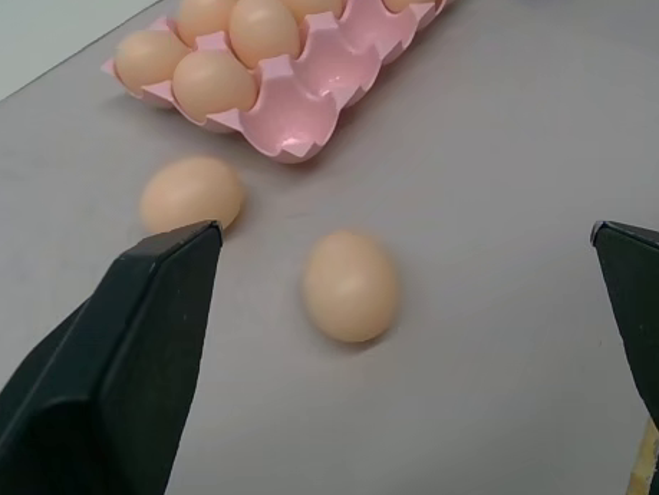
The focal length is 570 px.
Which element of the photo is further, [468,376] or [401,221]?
[401,221]

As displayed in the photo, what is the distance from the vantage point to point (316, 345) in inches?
8.86

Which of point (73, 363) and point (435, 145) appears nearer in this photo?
point (73, 363)

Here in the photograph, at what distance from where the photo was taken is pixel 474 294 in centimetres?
23.4

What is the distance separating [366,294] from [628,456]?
107 millimetres

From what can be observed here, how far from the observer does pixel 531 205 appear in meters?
0.26

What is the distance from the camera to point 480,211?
26.1 centimetres

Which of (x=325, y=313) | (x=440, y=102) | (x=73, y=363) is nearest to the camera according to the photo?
(x=73, y=363)

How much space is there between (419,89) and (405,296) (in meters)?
0.14

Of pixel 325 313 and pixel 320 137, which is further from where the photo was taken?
pixel 320 137

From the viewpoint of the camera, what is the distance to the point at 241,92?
28.5 cm

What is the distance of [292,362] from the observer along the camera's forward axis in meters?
0.22

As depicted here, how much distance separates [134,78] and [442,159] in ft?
0.54

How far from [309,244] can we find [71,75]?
204 mm

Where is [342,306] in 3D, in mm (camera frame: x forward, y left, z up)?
(208, -5, -21)

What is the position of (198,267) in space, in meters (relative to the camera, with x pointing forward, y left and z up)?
(0.093, 0.021, -0.003)

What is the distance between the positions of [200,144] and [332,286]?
0.451 ft

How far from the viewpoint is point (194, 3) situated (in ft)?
1.01

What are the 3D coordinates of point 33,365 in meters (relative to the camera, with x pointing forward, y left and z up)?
(0.066, 0.033, -0.013)

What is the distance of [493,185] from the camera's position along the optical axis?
10.63 inches

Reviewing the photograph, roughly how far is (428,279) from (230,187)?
0.10 metres

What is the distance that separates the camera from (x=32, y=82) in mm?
342

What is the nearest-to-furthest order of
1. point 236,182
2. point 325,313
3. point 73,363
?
point 73,363, point 325,313, point 236,182
